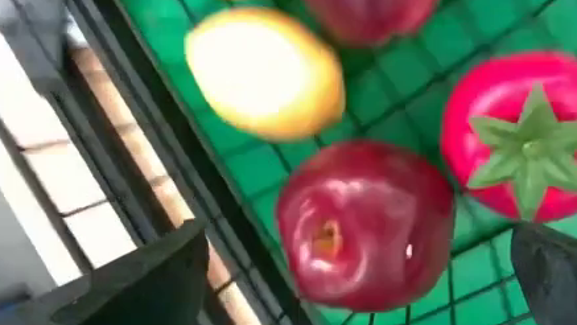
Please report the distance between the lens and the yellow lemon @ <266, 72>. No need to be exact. Approx. 187 millimetres
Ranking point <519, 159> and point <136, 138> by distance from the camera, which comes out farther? Point <136, 138>
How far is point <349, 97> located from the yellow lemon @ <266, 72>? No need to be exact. Approx. 60 millimetres
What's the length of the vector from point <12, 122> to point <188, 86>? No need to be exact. Approx. 140 millimetres
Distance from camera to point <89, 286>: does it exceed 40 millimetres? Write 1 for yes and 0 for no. 1
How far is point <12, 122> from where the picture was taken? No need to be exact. Approx. 314 millimetres
